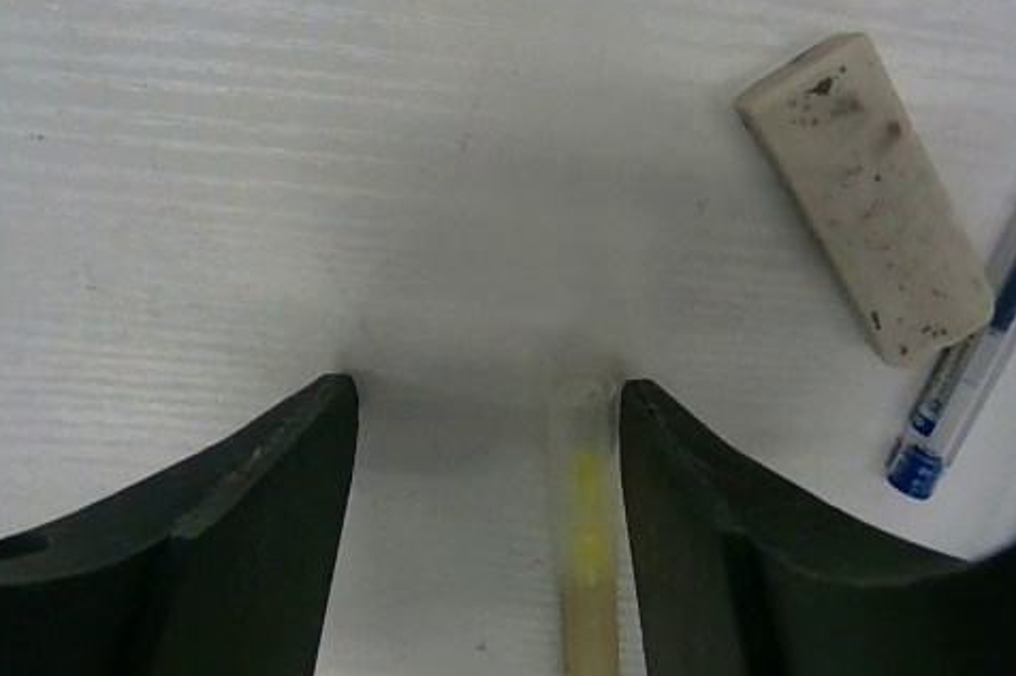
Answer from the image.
the grubby grey eraser at (829, 122) width estimate: 21 mm
